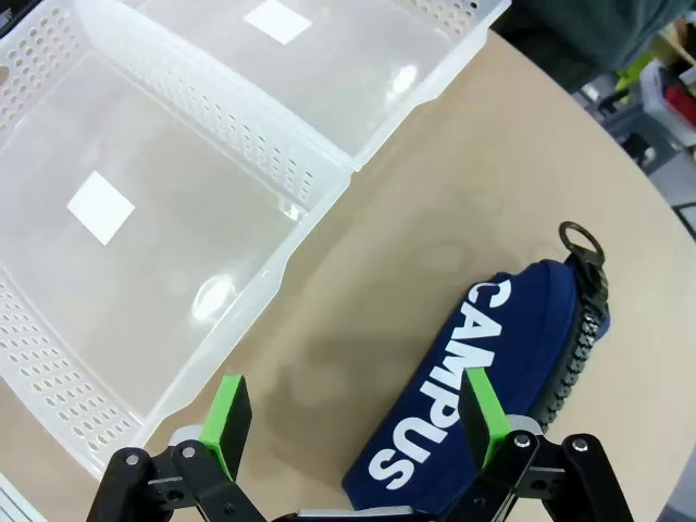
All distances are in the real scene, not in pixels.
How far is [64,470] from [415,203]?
334mm

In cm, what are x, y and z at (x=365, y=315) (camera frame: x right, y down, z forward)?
(1.1, 3.3, 26.3)

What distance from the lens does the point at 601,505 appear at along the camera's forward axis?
67 mm

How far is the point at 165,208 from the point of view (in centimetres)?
25.1

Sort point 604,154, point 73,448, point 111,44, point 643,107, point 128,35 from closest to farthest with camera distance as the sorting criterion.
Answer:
point 73,448
point 128,35
point 111,44
point 604,154
point 643,107

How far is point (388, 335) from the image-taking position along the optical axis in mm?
263

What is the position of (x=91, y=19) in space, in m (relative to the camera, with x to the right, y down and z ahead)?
(-0.201, -0.194, 0.216)

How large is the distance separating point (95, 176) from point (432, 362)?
27.4 cm

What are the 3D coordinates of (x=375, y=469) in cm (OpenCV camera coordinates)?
(1.6, 12.1, 21.5)

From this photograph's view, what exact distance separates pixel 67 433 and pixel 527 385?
243 millimetres

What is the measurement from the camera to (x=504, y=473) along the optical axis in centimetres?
8.3

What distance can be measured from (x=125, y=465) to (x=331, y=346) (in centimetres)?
17.9

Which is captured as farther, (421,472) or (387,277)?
(387,277)

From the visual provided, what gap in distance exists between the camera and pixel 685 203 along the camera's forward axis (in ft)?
4.119

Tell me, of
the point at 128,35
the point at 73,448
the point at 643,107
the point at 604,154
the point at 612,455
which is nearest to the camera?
the point at 73,448

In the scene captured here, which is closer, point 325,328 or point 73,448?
point 73,448

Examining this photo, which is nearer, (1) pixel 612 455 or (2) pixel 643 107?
(1) pixel 612 455

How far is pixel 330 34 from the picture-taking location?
0.291 meters

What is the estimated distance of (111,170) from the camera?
0.812ft

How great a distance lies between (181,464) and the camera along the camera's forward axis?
0.090m

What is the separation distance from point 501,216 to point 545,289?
102mm

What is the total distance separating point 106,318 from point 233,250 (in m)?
0.103

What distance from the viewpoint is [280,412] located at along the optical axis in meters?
0.244
